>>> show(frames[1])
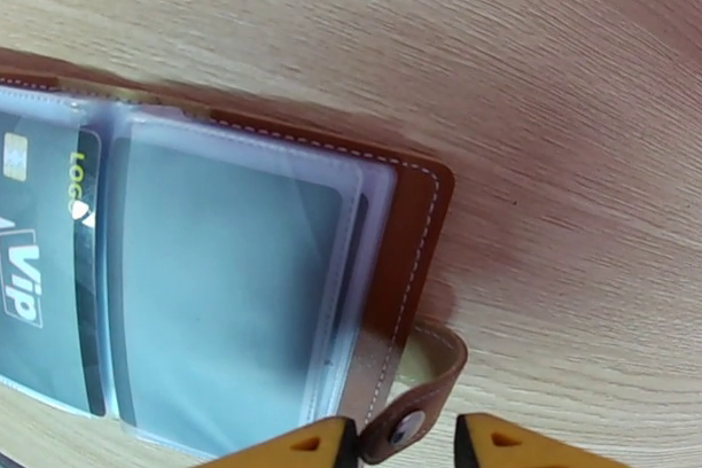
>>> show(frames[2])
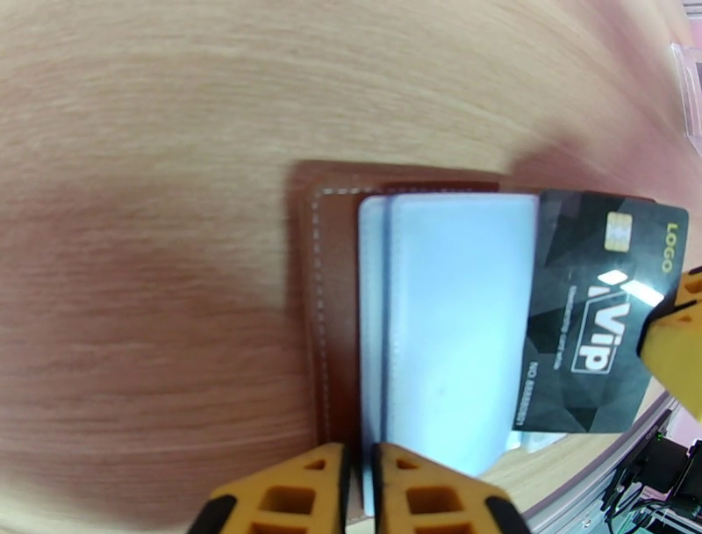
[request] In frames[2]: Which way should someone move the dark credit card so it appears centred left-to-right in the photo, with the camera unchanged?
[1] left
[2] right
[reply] [1]
